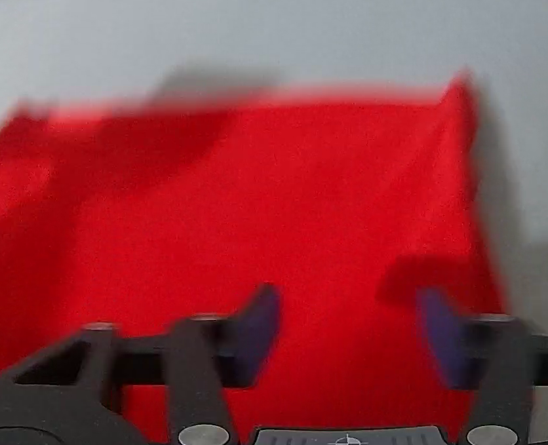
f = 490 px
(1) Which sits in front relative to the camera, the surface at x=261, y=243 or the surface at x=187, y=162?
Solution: Pretty sure it's the surface at x=261, y=243.
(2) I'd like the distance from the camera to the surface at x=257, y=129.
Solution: Close to 0.299 m.
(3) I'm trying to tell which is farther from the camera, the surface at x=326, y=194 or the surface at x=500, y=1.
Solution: The surface at x=500, y=1 is further away.
